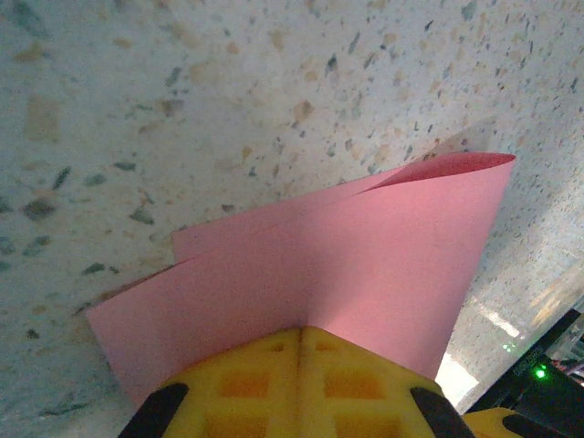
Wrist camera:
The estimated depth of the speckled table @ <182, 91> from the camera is 1.9 in.
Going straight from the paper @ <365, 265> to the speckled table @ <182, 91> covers 2.4 in.
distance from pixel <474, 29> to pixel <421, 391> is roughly 2.9 in
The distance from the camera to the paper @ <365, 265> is 3.6 in.
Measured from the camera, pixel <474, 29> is 2.9 in away.
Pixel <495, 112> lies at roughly 3.8 in from the camera.
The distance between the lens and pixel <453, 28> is 2.8 in.
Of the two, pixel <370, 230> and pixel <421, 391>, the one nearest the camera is pixel <421, 391>.
